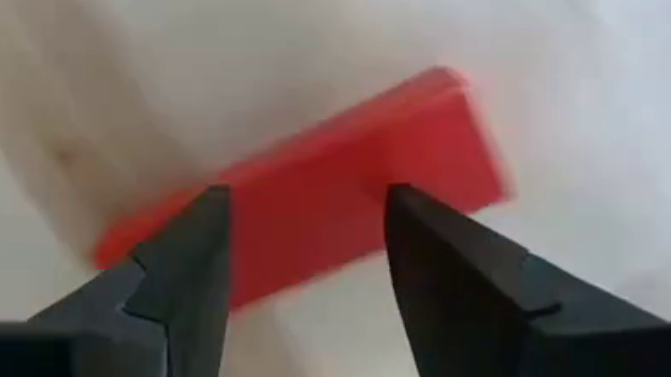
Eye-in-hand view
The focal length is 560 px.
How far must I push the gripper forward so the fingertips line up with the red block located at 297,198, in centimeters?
Close to 0.7 centimeters.
